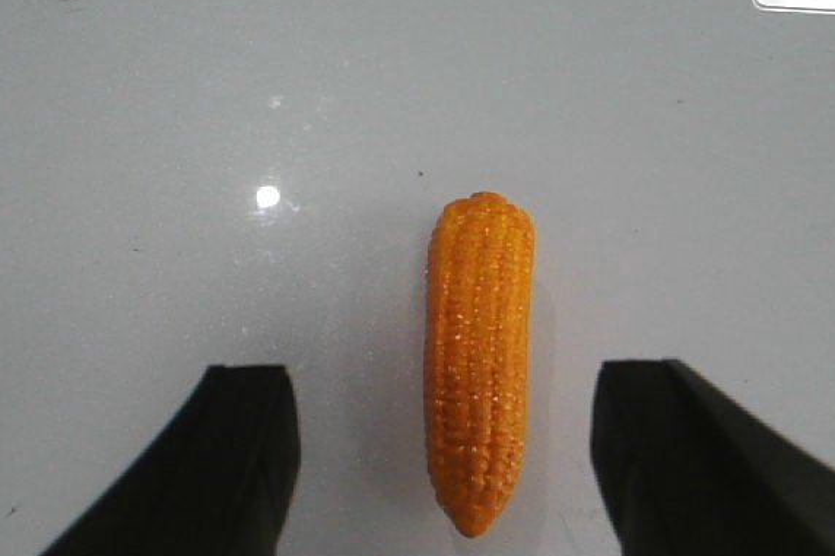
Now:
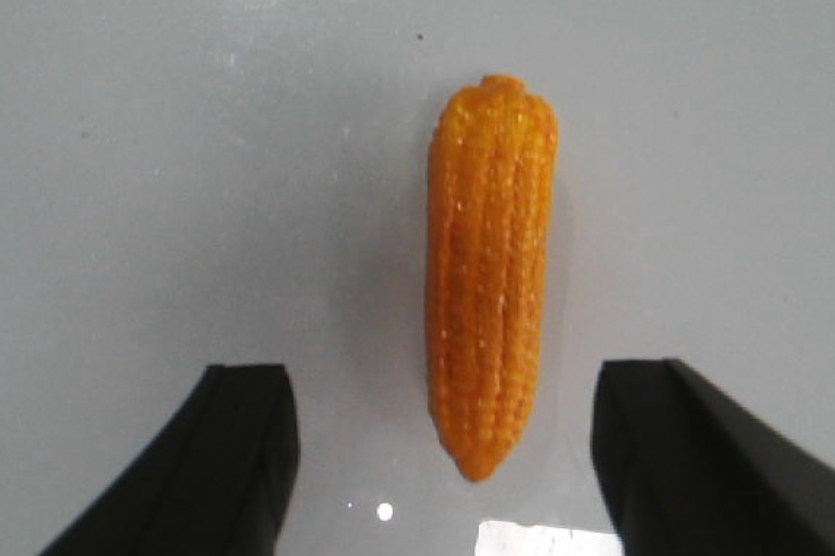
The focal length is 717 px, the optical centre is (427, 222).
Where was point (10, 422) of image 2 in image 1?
[38, 494]
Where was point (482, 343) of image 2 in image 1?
[474, 397]
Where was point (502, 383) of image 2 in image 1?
[493, 432]
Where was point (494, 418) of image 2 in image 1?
[486, 465]
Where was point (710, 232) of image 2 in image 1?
[669, 328]
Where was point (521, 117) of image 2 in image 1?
[504, 217]
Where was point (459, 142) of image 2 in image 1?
[452, 237]
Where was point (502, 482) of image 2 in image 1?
[496, 553]
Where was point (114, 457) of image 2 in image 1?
hidden
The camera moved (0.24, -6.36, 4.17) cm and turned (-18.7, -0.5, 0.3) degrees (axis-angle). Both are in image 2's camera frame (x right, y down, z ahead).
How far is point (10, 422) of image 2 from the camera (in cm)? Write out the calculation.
In image 1: (38, 494)
Lens distortion: small
Corrected for the turn = (38, 494) rotated by (18.7, 0.5, -0.3) degrees = (72, 249)
Parallax in y = 249 - 422 = -173 px
Pixels from centre = 249 - 222 = 27 px
Depth = (focal length * move down - pixels from centre * move ahead) / parallax = (717 * (-6.36) - 27 * 4.17) / (-173) = (-4560.12 - 112.59) / (-173) = -4672.71 / (-173) = 27.0 cm
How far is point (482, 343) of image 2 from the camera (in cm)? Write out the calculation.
In image 1: (474, 397)
Lens distortion: small
Corrected for the turn = (474, 397) rotated by (18.7, 0.5, -0.3) degrees = (479, 159)
Parallax in y = 159 - 343 = -184 px
Pixels from centre = 159 - 222 = -63 px
Depth = (focal length * move down - pixels from centre * move ahead) / parallax = (717 * (-6.36) - (-63) * 4.17) / (-184) = (-4560.12 - (-262.71)) / (-184) = -4297.41 / (-184) = 23.4 cm
